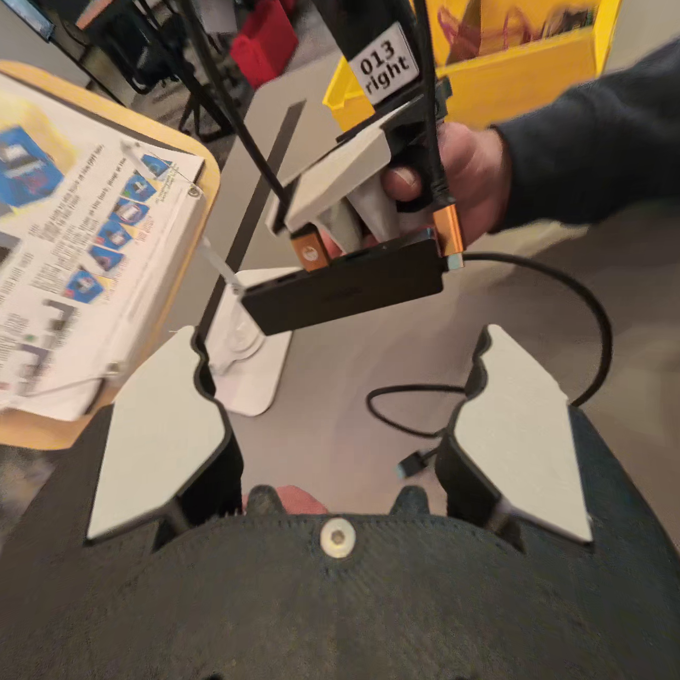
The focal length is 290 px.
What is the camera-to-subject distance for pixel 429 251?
127mm

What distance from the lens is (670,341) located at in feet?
0.751

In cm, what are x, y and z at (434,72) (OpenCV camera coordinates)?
(4.1, -11.6, 12.4)

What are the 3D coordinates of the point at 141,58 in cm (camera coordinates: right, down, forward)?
(-144.7, -204.9, 208.0)

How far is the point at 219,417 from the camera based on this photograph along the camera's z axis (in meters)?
0.076

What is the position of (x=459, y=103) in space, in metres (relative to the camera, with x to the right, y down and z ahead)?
(0.136, -0.268, 0.324)

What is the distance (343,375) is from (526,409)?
0.276m

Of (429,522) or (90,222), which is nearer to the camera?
(429,522)

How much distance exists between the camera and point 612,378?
23.7 centimetres

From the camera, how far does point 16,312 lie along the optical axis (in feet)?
0.792

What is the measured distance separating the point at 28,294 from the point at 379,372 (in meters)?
0.335

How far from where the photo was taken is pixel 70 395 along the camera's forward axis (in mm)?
236

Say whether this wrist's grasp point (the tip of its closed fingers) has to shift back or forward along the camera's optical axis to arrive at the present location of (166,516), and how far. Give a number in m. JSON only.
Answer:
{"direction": "back", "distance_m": 0.086}

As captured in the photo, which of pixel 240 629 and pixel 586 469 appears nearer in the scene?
pixel 240 629

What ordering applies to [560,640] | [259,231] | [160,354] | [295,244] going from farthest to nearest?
[259,231] → [295,244] → [160,354] → [560,640]

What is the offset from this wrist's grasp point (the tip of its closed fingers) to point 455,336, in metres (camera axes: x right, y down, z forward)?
(0.123, 0.007, 0.163)

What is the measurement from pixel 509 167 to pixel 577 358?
6.79 inches

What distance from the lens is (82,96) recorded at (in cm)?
29.4

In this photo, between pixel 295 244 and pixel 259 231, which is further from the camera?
pixel 259 231

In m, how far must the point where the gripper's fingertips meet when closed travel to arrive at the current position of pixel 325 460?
0.232

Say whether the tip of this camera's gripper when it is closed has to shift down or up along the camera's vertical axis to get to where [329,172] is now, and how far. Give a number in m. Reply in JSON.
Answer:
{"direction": "up", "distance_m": 0.064}

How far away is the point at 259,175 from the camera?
22.92 inches

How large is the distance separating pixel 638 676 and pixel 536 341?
0.909 feet

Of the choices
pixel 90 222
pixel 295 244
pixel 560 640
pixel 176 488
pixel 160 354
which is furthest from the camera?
pixel 90 222

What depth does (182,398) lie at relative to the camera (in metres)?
0.081

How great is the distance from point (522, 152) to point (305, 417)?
1.048ft

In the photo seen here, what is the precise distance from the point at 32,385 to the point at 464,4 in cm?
66.8
